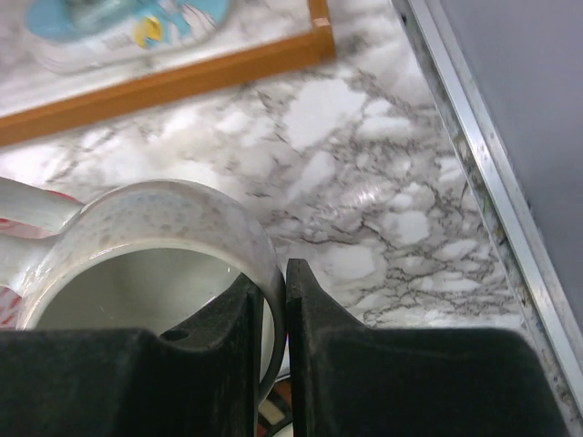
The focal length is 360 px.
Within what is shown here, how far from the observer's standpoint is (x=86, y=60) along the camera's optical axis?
26.5 centimetres

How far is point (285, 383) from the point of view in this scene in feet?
0.726

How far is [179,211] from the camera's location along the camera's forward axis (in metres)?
0.113

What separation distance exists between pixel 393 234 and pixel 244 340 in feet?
0.546

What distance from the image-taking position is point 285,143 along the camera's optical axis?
0.245 meters

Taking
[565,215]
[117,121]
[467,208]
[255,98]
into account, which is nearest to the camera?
[565,215]

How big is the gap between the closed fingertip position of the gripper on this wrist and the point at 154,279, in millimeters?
56

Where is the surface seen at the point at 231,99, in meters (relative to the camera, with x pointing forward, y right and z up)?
(0.252, -0.043, 0.085)

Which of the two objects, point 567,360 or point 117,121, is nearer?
point 567,360

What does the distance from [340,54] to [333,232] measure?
0.119 m

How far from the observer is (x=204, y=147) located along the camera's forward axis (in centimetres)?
25.6

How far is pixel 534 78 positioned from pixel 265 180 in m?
0.167

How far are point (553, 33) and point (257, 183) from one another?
0.602ft

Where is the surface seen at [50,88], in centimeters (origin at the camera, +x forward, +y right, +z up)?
(27.8, -19.1, 10.3)

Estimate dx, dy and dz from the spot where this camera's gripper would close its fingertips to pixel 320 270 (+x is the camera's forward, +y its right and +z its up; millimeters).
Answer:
(92, 25, -16)

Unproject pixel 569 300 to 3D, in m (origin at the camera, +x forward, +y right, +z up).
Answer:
(0.212, 0.165, -0.048)

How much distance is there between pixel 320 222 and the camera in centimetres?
24.1

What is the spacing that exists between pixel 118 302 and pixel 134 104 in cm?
15.7

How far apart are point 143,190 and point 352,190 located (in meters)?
0.148

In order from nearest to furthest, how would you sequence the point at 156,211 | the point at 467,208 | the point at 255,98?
the point at 156,211
the point at 467,208
the point at 255,98

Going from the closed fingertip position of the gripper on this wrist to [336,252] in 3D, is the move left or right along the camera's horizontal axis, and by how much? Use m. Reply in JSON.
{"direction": "right", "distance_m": 0.036}

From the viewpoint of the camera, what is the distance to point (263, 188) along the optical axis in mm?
248

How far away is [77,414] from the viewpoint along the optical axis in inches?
1.17

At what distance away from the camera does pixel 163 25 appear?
25.2cm

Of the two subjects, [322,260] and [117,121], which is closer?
[322,260]

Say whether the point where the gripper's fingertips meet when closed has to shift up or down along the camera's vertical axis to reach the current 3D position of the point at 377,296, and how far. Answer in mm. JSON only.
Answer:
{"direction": "down", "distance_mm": 32}

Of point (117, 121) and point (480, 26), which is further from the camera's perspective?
point (117, 121)
